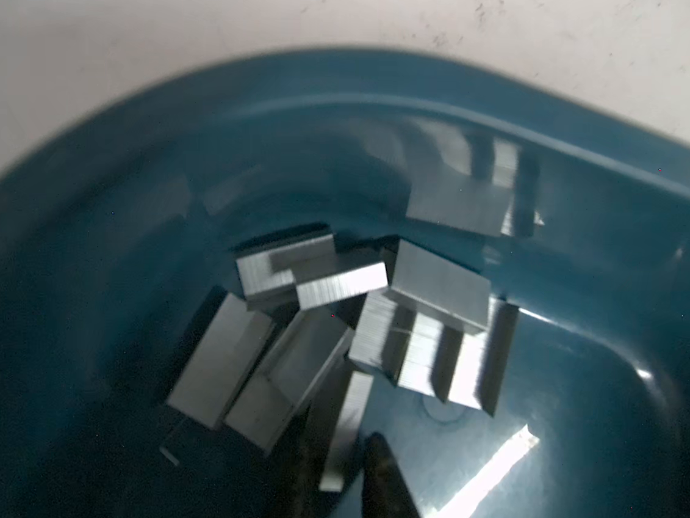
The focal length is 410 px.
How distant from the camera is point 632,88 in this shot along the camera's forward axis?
0.12 m

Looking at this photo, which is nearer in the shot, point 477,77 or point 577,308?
point 477,77

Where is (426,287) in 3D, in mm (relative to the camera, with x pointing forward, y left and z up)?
(99, -19, -6)

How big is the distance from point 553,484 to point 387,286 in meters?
0.07

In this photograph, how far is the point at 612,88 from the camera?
11.7cm

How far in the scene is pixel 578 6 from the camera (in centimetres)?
11.5

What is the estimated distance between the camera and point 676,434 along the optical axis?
0.374ft

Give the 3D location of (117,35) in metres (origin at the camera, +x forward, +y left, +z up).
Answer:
(0.095, 0.056, 0.051)

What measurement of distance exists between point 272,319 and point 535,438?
7.4 centimetres

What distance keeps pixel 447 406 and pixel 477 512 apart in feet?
0.09

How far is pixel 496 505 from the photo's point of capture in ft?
0.37

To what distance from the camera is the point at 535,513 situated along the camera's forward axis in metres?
0.11

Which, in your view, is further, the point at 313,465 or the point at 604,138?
the point at 313,465

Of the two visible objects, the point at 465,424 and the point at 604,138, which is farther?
the point at 465,424

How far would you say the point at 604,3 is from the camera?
0.382 feet

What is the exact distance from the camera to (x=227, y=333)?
95 millimetres

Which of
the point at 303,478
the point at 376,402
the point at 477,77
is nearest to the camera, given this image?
the point at 477,77

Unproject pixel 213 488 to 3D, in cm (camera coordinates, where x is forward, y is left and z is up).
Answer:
(10.0, 3.1, -4.9)

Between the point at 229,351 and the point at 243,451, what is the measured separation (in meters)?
0.02

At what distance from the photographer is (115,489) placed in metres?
0.09

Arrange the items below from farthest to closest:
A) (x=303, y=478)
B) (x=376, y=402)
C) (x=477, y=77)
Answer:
(x=376, y=402) → (x=303, y=478) → (x=477, y=77)

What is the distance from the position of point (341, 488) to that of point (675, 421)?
0.09 metres

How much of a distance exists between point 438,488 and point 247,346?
0.06 meters
